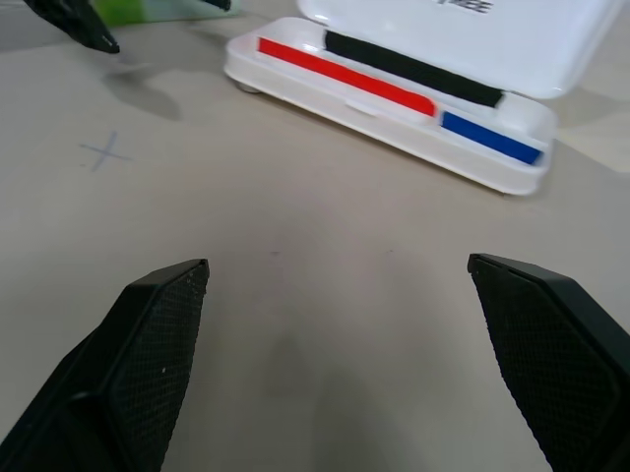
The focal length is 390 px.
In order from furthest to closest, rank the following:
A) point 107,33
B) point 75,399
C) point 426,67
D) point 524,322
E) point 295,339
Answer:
point 426,67 > point 107,33 > point 295,339 > point 524,322 > point 75,399

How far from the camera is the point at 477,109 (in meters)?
0.262

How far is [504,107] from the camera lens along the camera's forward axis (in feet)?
0.845

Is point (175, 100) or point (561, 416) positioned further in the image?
point (175, 100)

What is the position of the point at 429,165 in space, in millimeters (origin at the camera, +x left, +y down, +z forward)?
(-69, -40, 223)

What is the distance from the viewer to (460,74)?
10.20 inches

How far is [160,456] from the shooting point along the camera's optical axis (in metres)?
0.069

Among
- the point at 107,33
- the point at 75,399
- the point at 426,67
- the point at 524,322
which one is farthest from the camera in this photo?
the point at 426,67

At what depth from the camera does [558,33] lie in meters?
0.229

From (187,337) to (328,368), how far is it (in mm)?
60

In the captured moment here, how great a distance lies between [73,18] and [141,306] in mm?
183

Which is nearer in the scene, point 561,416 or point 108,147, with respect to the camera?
point 561,416

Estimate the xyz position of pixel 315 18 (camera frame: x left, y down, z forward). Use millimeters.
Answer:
(-4, -157, 278)

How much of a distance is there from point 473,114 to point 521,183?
8.4 centimetres

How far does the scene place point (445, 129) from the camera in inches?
8.98

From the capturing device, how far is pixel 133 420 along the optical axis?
0.198 ft

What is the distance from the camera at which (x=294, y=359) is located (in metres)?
0.131

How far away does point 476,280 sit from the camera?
0.324 feet

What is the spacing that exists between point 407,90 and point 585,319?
0.194 m

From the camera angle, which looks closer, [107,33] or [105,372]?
[105,372]

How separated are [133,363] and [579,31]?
28.4 centimetres

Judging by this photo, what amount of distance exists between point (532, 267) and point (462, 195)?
13.7cm

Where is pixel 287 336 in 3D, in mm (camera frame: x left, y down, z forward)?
(7, 36, 136)
